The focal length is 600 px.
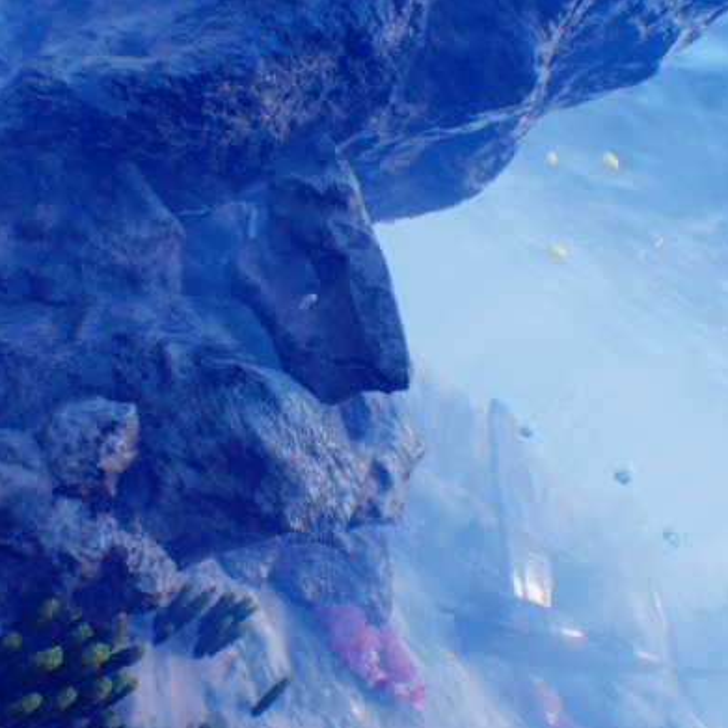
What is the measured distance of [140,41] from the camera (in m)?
6.78

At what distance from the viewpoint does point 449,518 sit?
17051mm

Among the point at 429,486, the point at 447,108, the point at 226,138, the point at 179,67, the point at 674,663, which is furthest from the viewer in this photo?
the point at 674,663

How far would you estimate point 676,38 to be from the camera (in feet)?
28.7

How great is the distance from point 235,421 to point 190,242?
12.7 ft

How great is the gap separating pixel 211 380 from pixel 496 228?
39097mm

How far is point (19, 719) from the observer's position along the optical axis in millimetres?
4462

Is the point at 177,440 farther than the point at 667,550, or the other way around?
the point at 667,550

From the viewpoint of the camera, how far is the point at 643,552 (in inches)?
1363

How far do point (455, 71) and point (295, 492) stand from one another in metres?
5.53

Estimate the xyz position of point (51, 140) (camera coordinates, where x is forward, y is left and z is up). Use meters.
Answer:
(6.29, 3.53, 2.53)

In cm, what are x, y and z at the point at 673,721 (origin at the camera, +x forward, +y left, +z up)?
(1568, -738, -855)

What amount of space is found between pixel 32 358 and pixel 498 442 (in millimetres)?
14466

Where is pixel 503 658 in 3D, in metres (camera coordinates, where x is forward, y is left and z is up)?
(15.32, -3.31, -7.06)

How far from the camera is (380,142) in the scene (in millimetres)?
8175

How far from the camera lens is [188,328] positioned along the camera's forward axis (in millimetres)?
6759

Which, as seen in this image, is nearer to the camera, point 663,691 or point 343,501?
point 343,501

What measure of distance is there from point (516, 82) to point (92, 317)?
5.80 metres

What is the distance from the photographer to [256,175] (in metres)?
7.23

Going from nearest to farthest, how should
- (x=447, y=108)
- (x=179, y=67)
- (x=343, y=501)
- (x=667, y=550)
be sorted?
(x=179, y=67), (x=343, y=501), (x=447, y=108), (x=667, y=550)

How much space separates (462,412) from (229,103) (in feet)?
53.6

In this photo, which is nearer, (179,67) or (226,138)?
(179,67)

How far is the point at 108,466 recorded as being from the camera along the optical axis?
5406 millimetres
